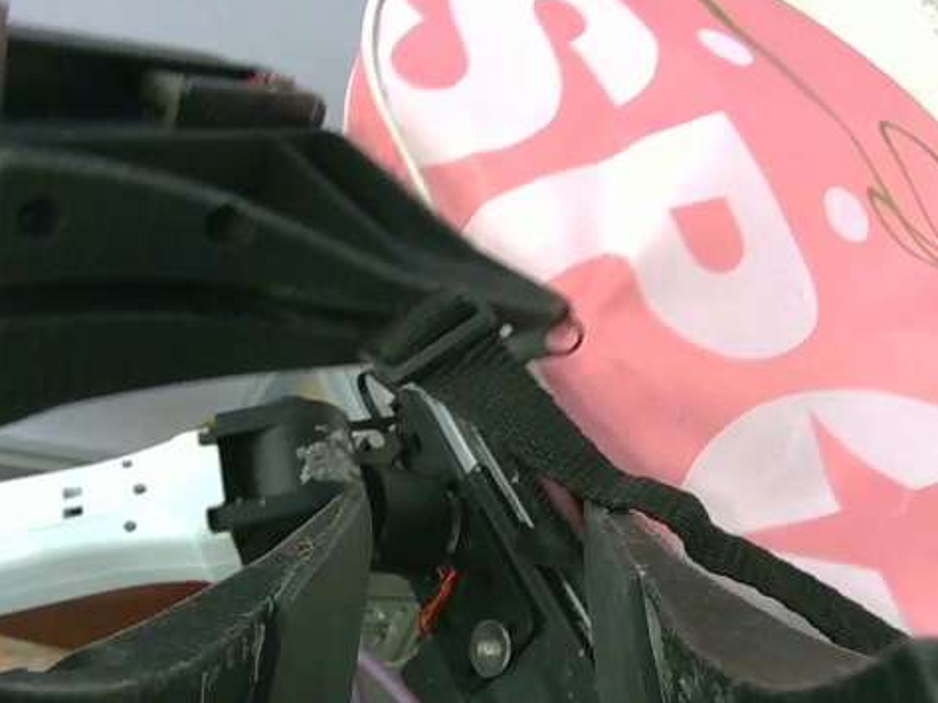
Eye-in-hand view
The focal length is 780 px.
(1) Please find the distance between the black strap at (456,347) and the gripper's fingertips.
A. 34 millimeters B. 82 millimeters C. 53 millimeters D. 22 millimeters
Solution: A. 34 millimeters
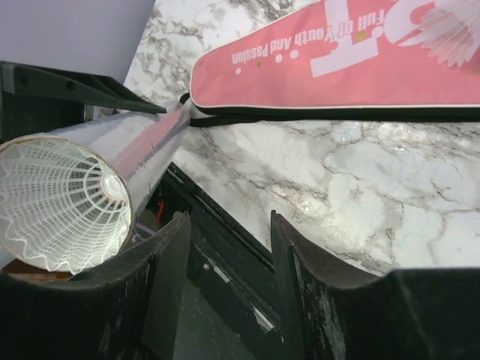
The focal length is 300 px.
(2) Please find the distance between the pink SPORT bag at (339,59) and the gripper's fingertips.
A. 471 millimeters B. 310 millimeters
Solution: B. 310 millimeters
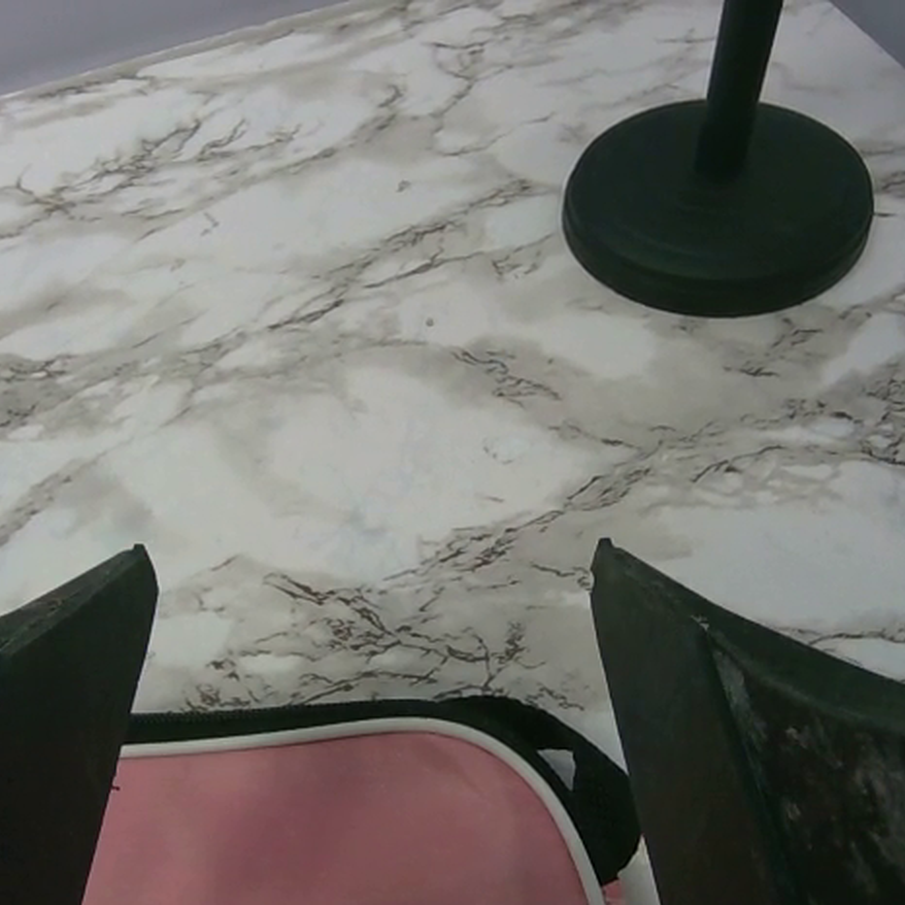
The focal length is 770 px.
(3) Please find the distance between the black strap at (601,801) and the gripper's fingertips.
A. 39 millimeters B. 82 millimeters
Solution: B. 82 millimeters
